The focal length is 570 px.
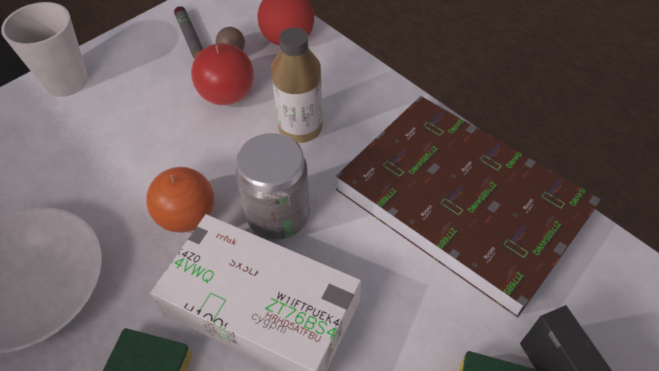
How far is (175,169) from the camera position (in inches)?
23.46

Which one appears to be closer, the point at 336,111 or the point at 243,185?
the point at 243,185

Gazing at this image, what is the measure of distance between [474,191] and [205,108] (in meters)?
0.348

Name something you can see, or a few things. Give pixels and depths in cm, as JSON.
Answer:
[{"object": "ball", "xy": [231, 37], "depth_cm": 75.3}, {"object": "book", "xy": [468, 202], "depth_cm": 61.0}, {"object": "jar", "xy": [273, 185], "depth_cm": 53.4}, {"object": "marker", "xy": [188, 31], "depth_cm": 78.8}]

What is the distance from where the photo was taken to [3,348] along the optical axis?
52.0cm

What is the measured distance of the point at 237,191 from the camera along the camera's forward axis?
653 mm

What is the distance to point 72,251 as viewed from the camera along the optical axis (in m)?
0.599

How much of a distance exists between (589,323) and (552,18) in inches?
72.93

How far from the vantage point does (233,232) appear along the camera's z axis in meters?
0.562

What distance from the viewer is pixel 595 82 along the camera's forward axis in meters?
1.949

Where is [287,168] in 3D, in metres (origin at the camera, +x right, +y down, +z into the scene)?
(-0.040, -0.016, 0.543)

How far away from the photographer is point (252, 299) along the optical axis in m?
0.522

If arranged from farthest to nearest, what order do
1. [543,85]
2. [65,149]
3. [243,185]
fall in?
[543,85]
[65,149]
[243,185]

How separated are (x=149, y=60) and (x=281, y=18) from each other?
0.193 m

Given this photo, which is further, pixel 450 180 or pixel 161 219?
pixel 450 180

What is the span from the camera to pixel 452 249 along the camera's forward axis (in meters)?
0.577

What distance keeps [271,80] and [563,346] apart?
0.475m

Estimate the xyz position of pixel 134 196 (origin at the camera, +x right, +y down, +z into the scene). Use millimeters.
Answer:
(-221, 13, 650)
